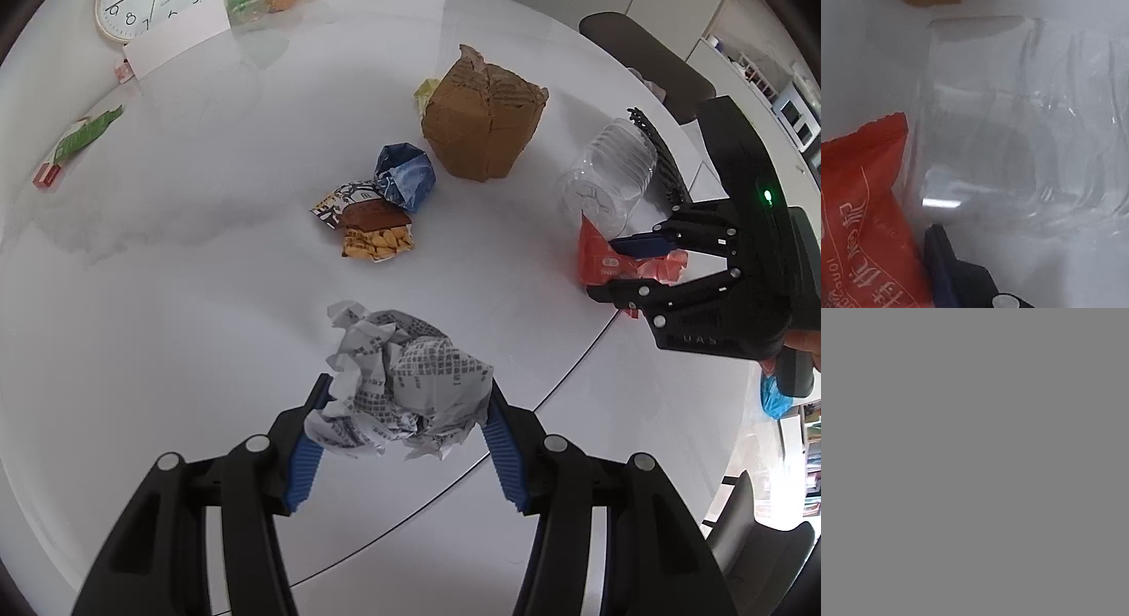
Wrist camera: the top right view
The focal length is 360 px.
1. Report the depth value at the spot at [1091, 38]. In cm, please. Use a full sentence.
Seen from the camera, the spot at [1091, 38] lies at a depth of 17.2 centimeters.
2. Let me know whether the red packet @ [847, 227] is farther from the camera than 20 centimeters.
No
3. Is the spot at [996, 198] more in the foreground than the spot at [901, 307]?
No
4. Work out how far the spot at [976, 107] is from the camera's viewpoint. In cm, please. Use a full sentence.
The distance between the camera and the spot at [976, 107] comes out to 14.7 centimeters.
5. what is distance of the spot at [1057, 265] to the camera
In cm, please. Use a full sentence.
The spot at [1057, 265] has a depth from the camera of 14.2 centimeters.
